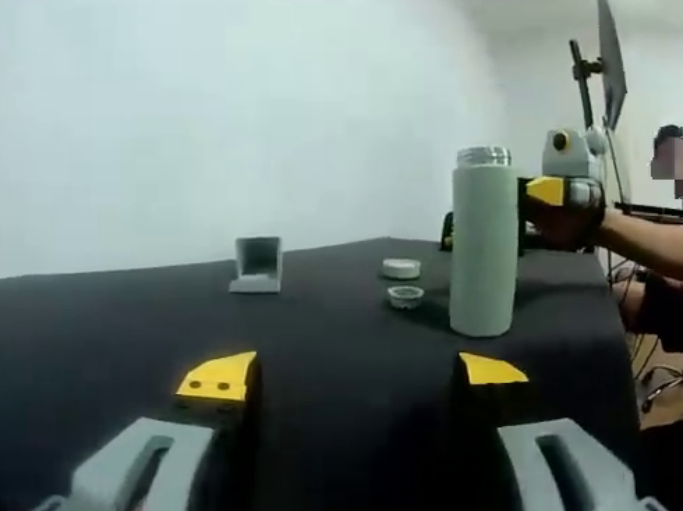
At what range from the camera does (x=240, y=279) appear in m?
0.41

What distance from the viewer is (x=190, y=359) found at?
0.632 ft

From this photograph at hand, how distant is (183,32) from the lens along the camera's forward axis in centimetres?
44.1

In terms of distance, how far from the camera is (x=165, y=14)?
39.4 cm

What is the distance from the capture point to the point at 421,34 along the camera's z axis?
3.537 ft

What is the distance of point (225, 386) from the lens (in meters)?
0.09

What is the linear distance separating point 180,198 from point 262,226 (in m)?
0.21

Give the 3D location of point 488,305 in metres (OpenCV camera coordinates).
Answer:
(0.123, 0.045, 0.226)

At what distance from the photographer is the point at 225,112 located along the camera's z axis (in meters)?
0.57

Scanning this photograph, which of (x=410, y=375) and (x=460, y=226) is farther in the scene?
(x=460, y=226)

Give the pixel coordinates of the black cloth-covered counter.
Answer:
[81, 325]

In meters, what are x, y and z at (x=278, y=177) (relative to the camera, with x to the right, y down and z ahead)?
(-0.157, -0.190, 0.699)

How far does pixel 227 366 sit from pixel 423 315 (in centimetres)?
23.4

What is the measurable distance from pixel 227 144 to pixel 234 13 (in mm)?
355

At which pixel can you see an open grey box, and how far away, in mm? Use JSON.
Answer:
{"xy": [257, 265], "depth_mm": 433}

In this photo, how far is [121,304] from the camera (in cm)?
28.5

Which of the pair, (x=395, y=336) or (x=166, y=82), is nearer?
(x=395, y=336)

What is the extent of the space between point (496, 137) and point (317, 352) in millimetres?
2114

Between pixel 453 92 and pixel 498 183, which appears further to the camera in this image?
pixel 453 92
